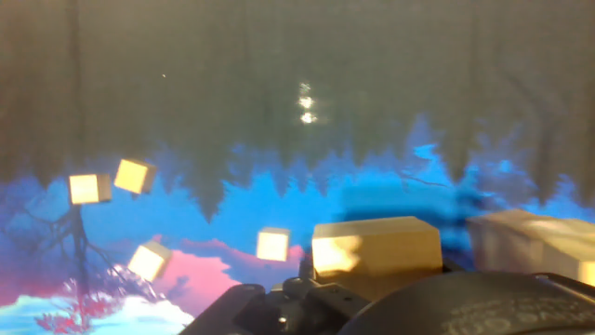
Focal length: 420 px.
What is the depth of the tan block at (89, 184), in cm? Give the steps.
Physical span: about 2.9 cm
Edges: (89, 175), (91, 202)
Span in the image = sqrt((91 - 89)^2 + (202 - 175)^2) = 27 px
Distance = focal length * physical span / span in the image = 420 * 2.9 / 27 = 45.1 cm
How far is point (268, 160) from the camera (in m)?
0.479
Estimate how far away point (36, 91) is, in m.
0.485
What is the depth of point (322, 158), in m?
0.476
